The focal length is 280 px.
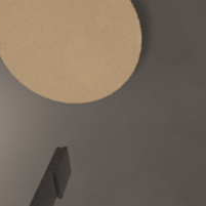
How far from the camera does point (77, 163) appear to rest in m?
0.236

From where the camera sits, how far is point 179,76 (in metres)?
0.184

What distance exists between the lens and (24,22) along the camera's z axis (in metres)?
0.177

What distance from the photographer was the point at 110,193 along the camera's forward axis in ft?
0.814

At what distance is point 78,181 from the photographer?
245 millimetres

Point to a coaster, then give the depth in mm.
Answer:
(67, 31), 176 mm

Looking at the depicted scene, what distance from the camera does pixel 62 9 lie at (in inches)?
6.65
